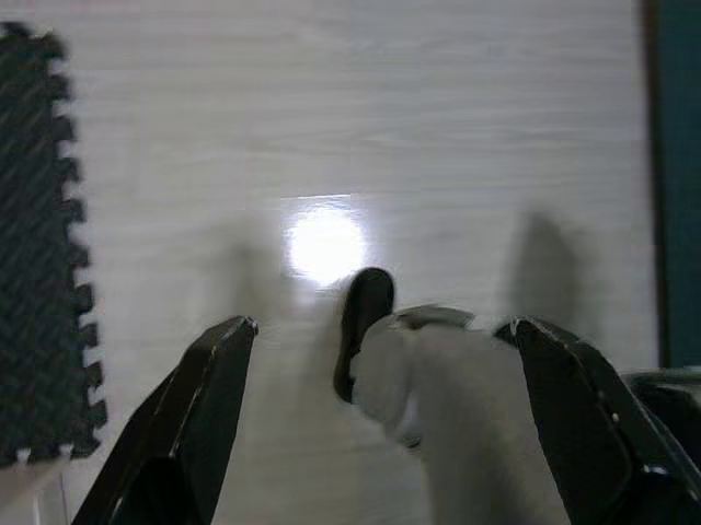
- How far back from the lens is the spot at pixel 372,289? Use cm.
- ~61.0 cm
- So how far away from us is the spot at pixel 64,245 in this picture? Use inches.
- ~21.6 in
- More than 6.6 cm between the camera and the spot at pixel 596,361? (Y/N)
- Y
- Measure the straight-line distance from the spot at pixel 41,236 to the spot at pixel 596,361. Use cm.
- ~63.0 cm
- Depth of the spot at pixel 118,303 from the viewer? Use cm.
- ~56.1 cm
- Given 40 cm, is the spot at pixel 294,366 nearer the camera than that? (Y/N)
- N
